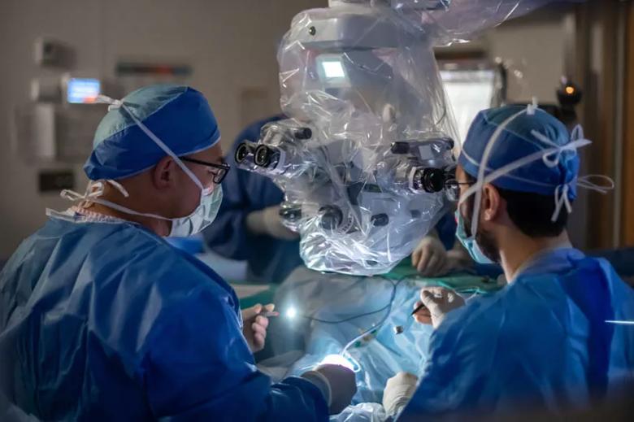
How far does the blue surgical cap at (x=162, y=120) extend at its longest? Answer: 0.23 meters.
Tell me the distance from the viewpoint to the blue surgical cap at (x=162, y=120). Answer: 1.81 meters.
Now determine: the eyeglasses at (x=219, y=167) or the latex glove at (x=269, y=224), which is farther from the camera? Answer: The latex glove.
